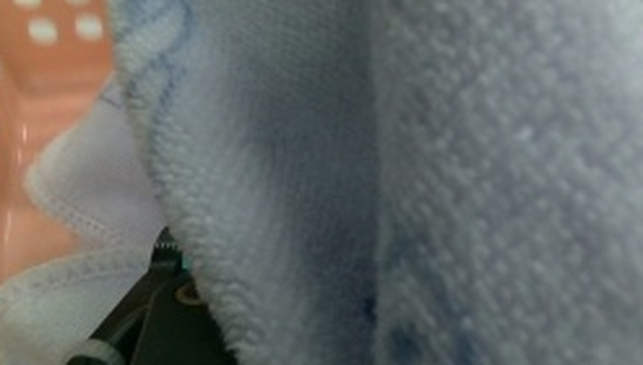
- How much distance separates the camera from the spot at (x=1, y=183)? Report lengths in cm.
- I'd estimate 18.3 cm.
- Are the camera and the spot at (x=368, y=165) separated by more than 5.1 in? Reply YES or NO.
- NO.
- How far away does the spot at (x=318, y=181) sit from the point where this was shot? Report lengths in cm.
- Roughly 7.4 cm from the viewpoint.
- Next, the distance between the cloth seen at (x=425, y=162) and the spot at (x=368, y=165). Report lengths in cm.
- roughly 1.7 cm
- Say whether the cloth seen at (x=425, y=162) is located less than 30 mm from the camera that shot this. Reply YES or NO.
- NO.
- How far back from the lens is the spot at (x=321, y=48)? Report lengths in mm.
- Somewhere near 70 mm.
